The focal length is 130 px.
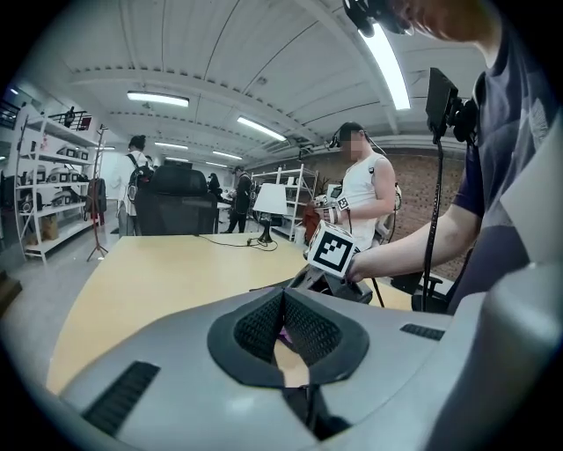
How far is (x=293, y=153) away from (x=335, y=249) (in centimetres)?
442.8

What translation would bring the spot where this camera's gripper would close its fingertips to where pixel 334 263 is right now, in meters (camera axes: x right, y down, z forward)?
(0.075, 0.009, 0.087)

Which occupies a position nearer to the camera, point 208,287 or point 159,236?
point 208,287

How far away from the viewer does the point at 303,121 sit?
260.8 cm

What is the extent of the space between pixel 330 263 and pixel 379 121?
10.552 feet

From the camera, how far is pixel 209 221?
85.0 cm

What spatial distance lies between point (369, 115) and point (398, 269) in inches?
119.29

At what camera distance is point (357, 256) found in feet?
0.70

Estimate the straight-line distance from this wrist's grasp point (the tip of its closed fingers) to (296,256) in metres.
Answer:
0.60

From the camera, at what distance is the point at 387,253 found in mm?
196

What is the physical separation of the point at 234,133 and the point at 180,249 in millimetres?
4291

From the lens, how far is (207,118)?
8.520 ft

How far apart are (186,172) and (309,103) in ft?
8.32

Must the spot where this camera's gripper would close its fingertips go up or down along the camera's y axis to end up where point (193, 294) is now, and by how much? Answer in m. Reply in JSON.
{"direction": "down", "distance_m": 0.136}

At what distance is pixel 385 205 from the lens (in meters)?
0.59

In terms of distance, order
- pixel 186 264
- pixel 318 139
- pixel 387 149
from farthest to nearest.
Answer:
pixel 318 139, pixel 387 149, pixel 186 264

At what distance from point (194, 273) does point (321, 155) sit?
392.0cm

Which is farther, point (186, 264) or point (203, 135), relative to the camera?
point (203, 135)

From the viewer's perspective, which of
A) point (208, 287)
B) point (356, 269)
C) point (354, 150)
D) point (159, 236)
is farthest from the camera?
point (354, 150)

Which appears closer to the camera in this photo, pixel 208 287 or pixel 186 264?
pixel 208 287

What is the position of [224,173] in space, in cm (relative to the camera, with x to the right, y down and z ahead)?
(-246.9, -220.7, 526.1)

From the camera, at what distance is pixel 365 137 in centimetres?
66.7

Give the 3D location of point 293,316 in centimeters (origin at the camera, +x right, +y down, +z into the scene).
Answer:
(0.9, 7.1, 9.0)

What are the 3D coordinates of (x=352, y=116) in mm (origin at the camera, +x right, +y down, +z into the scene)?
(1370, -2108, 2004)

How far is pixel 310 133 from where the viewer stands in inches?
115.53

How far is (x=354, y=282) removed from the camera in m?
0.22

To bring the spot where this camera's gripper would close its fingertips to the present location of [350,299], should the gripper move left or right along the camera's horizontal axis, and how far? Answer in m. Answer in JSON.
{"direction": "right", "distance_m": 0.119}
